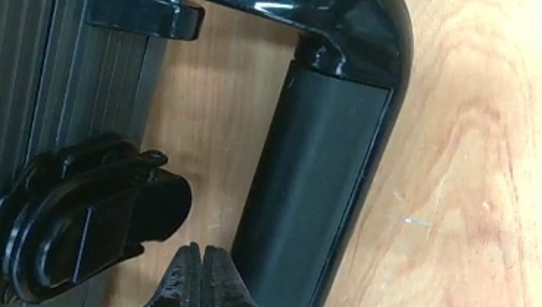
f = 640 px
From where the picture was taken, the surface at [108, 232] is about 0.13 m away.
Along the camera's viewing axis, the surface at [287, 170] is 0.14 m out.
The estimated distance from the surface at [108, 232] to the surface at [488, 140] is 0.09 m.
From the viewpoint of this photo, the surface at [532, 256] is 0.15 m away.
